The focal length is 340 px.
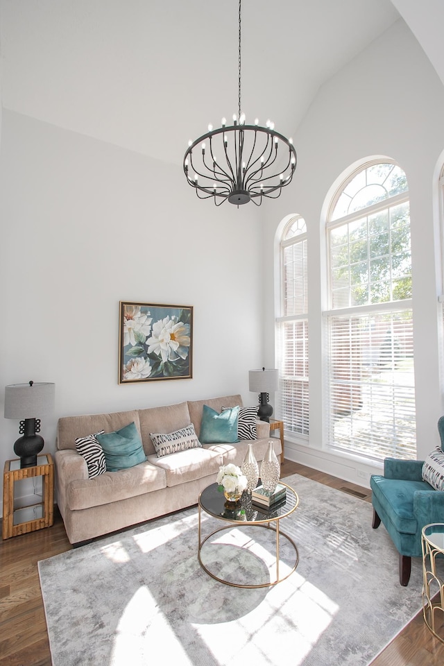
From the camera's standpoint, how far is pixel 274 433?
5184 mm

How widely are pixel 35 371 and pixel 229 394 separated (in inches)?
103

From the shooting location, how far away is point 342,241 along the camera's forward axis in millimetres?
4434

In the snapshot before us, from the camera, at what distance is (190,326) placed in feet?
15.2

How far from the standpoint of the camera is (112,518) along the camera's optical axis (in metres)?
2.96

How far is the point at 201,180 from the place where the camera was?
4.91 m

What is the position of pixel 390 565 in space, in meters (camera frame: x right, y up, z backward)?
(1.26, -1.74, -2.54)

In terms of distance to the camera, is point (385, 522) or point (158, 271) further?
point (158, 271)

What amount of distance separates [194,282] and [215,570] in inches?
133

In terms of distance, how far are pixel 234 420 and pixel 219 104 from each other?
13.1 feet

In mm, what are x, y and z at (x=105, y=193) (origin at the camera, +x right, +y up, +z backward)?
(-1398, 1663, -4059)

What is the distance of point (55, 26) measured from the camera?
10.4 feet

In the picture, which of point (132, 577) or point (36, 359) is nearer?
point (132, 577)

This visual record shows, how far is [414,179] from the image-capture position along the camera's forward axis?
11.5ft

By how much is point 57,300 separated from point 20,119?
191 centimetres

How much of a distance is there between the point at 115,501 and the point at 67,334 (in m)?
1.82

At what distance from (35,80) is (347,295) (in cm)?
416

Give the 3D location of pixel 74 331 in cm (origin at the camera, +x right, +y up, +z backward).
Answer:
(-164, 1, -379)

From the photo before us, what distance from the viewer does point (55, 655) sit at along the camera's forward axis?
1.81 meters

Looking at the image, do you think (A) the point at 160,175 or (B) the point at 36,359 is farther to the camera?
(A) the point at 160,175

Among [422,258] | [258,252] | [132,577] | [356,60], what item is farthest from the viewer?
[258,252]

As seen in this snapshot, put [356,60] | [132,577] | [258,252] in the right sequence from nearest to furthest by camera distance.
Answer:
[132,577]
[356,60]
[258,252]

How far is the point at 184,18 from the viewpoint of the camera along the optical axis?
3.43m
